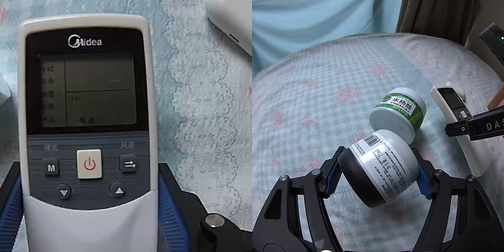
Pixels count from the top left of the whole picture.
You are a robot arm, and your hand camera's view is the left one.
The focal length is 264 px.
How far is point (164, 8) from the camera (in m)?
0.152
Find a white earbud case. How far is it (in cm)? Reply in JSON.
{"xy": [246, 15], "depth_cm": 13.0}
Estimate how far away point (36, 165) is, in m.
0.102
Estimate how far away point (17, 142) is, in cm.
15.2
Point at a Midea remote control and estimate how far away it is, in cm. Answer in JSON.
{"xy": [88, 174], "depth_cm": 10.0}
